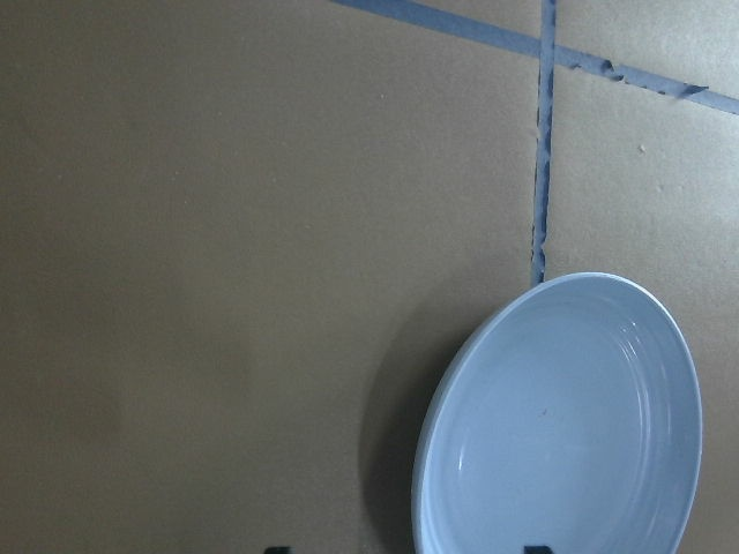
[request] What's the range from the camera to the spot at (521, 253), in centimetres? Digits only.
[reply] 28.1
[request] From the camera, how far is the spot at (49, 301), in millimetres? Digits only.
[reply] 184
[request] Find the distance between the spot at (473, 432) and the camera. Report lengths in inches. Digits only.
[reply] 10.5
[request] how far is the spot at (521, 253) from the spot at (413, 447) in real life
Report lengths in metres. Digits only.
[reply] 0.113
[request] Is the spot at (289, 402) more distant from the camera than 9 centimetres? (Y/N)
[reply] Y.
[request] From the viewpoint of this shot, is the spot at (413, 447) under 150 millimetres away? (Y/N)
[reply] N.
